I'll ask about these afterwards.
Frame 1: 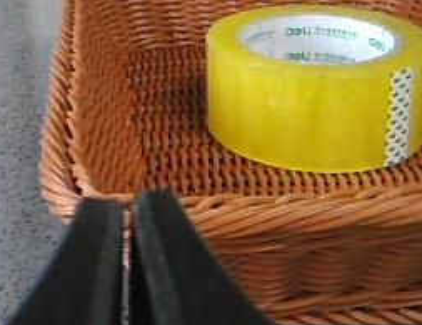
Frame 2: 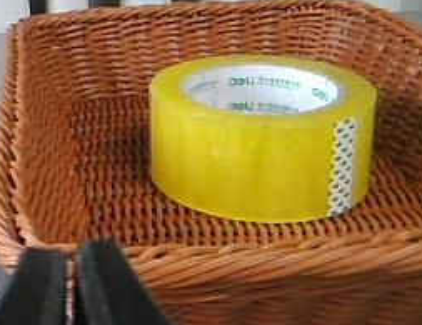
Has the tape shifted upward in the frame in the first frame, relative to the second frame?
yes

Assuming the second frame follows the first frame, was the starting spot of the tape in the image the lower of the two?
no

